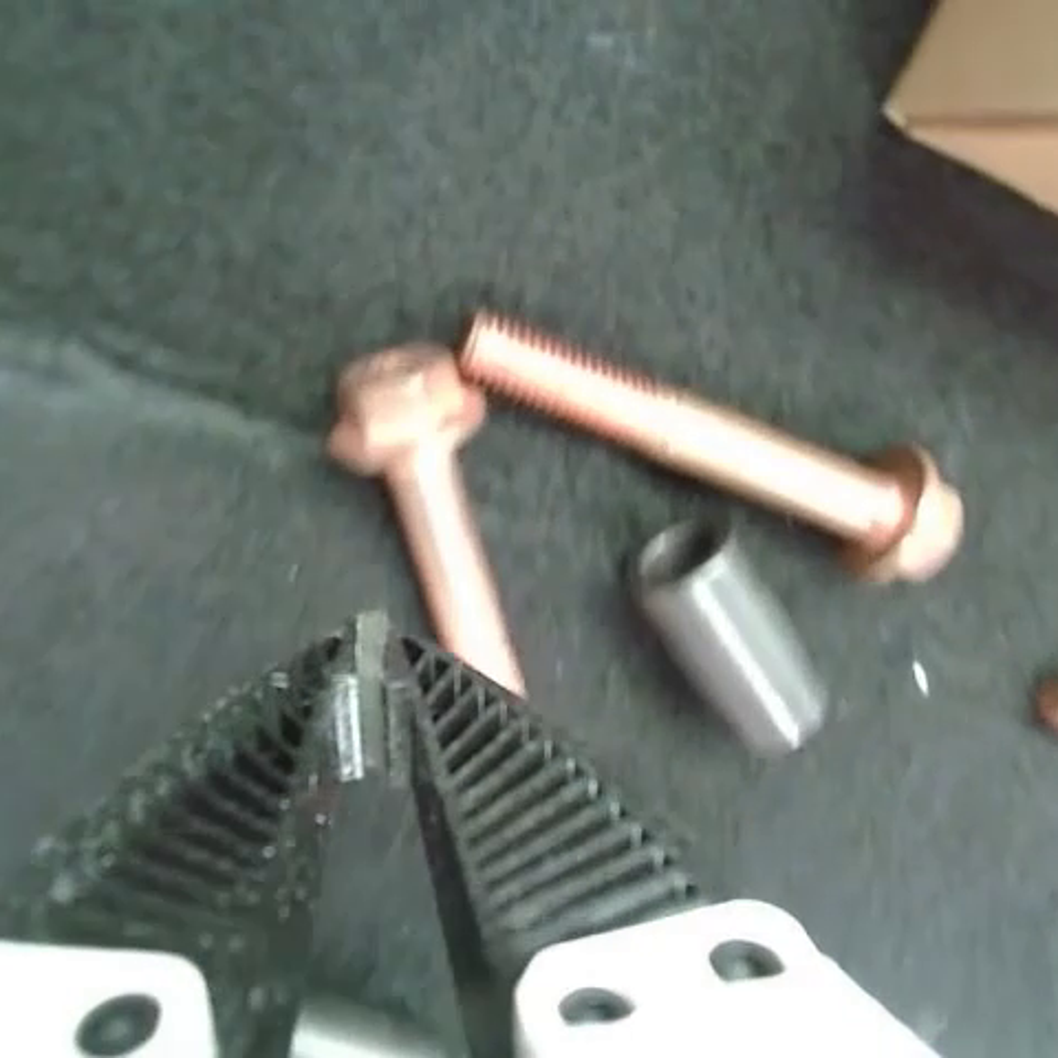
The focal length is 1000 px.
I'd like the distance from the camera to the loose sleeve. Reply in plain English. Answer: The z-distance from the camera to the loose sleeve is 0.128 metres.
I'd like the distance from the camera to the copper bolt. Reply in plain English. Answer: The z-distance from the camera to the copper bolt is 0.123 metres.
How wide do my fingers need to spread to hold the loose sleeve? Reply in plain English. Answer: The real width of the loose sleeve is roughly 0.016 metres.
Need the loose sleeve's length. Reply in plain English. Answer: Along its longest axis, the loose sleeve measures 0.034 metres.
